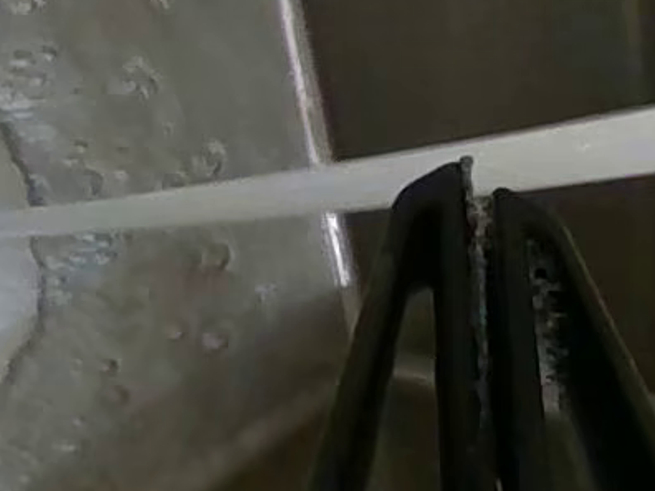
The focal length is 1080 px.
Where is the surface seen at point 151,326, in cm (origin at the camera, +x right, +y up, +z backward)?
(-8.7, -4.1, -54.4)

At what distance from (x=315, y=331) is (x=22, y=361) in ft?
0.620

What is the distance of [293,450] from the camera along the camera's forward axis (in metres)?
0.583

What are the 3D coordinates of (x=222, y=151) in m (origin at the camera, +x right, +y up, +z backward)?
(-0.054, 0.049, -0.571)

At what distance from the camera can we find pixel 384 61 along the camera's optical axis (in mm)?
562

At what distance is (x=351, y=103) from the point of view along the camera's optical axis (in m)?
0.587

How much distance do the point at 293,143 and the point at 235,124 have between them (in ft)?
0.138

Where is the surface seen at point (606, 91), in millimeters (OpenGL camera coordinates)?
(126, 69, -487)

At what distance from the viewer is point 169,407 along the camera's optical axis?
0.552 m

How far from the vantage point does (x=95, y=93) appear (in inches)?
20.22

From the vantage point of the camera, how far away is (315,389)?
619 mm

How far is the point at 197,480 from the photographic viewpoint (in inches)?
22.08

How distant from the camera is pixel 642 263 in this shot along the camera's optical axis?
19.92 inches

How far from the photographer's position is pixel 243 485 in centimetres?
56.0
